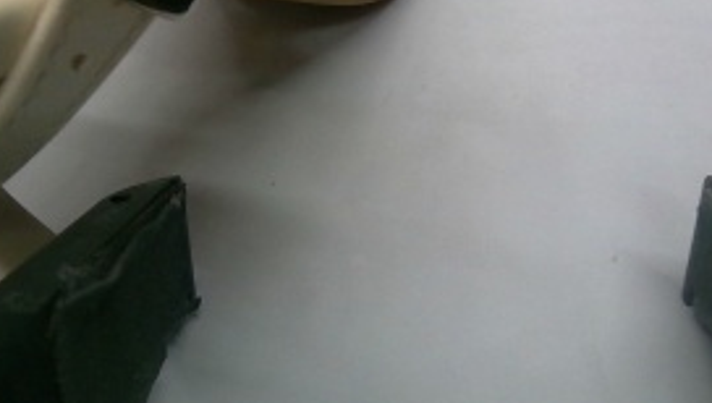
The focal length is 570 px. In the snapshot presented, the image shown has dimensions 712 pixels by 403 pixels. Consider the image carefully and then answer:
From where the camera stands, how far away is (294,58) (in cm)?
13.9

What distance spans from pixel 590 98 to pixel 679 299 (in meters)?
0.050

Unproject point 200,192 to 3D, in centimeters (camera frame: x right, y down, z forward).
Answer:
(-3.2, -0.2, 11.8)

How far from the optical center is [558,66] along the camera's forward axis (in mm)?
135

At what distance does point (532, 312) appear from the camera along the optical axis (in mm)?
102

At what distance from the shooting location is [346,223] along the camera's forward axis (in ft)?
0.371

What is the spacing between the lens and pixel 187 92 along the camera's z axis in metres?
0.134

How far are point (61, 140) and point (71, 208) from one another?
0.076ft

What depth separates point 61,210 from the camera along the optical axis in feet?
0.361

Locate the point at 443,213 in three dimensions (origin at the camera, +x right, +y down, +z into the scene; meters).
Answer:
(0.018, 0.002, 0.114)

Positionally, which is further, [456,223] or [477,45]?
[477,45]

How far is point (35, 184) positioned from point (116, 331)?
6.8 centimetres

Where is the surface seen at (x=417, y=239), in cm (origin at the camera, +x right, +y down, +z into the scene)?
(1.2, 0.7, 11.1)

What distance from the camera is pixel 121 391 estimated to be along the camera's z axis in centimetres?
7.0

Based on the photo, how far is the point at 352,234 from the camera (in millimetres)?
112

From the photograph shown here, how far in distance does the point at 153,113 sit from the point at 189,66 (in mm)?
16

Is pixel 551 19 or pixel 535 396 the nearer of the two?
pixel 535 396

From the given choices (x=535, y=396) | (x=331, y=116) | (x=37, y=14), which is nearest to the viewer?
(x=37, y=14)

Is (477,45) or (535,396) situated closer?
(535,396)

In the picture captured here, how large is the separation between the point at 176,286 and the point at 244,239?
2.8cm

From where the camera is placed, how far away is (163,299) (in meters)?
0.080

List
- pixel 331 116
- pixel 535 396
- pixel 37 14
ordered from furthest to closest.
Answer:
pixel 331 116 → pixel 535 396 → pixel 37 14
